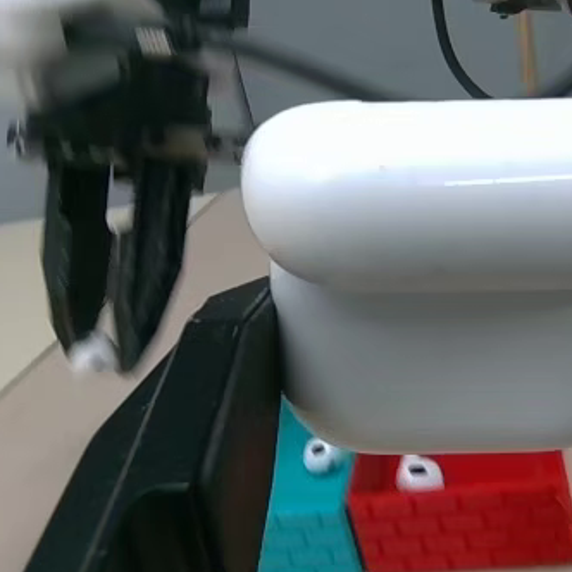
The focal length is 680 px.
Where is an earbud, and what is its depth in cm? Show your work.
Position in the image: (417, 472)
Opposite edges: (397, 472), (441, 472)
Apparent size = 441 − 397 = 44 px
Physical size ≈ 1.6 cm
Depth = focal length × physical size ÷ apparent size = 680 × 1.6 ÷ 44 = 24.7 cm
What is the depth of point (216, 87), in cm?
24.5
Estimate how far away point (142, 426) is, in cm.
6.5
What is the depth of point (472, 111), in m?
0.07
